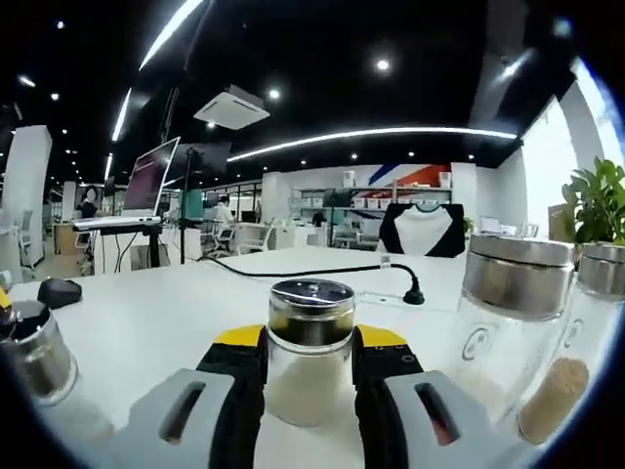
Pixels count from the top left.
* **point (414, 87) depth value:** 220.8 cm
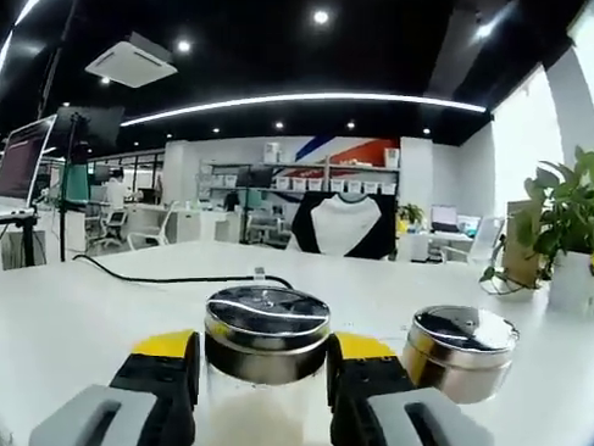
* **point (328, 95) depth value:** 338.0 cm
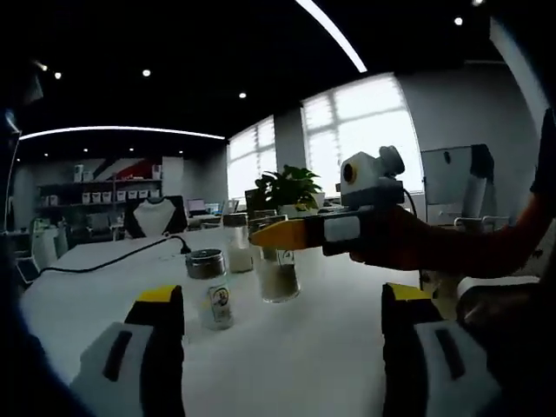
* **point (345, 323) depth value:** 16.6 cm
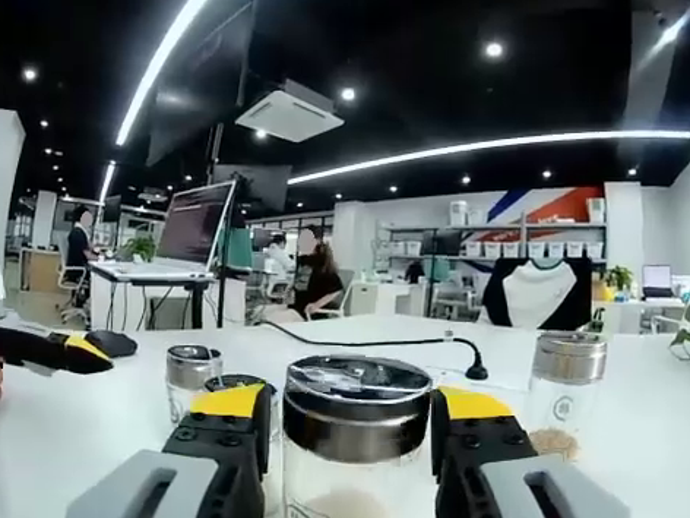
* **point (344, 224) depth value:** 563.2 cm
